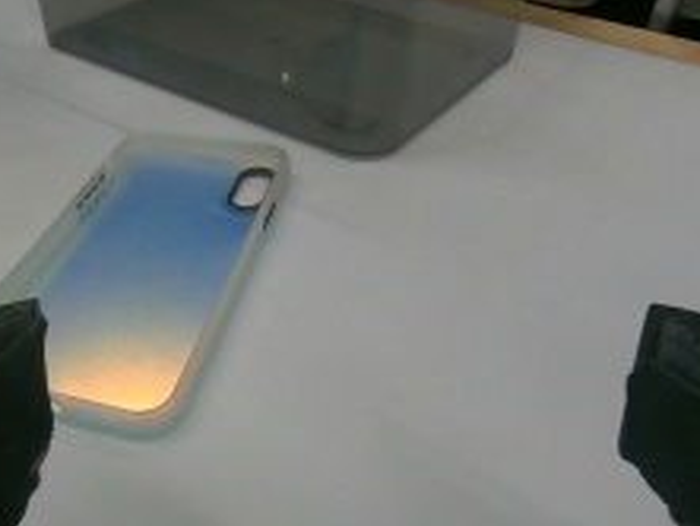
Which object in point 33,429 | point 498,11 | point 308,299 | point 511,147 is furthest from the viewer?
point 498,11

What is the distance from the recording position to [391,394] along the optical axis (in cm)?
20.4

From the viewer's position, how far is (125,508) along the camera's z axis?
0.166 meters

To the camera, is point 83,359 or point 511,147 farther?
point 511,147

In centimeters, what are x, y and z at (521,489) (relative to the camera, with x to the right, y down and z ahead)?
(4.4, 5.9, 18.3)

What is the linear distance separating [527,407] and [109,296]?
0.137 metres

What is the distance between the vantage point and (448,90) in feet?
1.102

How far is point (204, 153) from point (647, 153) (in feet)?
0.652

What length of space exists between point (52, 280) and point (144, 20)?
0.510 ft

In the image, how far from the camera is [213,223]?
0.262 m

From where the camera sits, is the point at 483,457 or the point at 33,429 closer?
the point at 33,429

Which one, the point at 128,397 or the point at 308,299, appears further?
the point at 308,299

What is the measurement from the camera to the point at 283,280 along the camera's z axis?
24.0 centimetres

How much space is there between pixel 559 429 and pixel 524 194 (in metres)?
0.121

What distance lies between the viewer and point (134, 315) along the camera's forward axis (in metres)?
0.219

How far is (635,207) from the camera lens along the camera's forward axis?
0.962ft

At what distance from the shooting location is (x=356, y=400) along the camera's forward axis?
0.201 meters

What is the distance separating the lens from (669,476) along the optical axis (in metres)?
0.088

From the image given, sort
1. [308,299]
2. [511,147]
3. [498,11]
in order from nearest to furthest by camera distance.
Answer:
[308,299]
[511,147]
[498,11]

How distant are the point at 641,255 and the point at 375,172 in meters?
0.107

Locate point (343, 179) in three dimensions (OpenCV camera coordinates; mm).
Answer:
(-4, -35, 294)

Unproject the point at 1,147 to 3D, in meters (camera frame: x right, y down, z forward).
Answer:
(-0.156, -0.052, 0.294)

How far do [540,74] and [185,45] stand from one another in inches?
7.43
